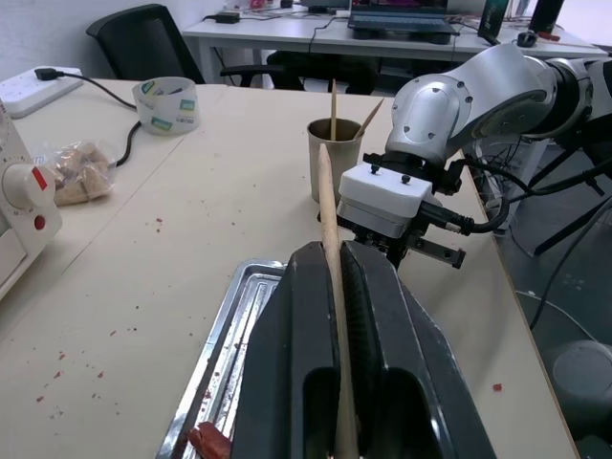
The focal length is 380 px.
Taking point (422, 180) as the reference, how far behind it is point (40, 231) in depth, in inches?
3.5 inches.
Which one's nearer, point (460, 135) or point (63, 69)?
Point (460, 135).
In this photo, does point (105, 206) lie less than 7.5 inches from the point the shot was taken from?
No.
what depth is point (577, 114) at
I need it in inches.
12.3 inches.
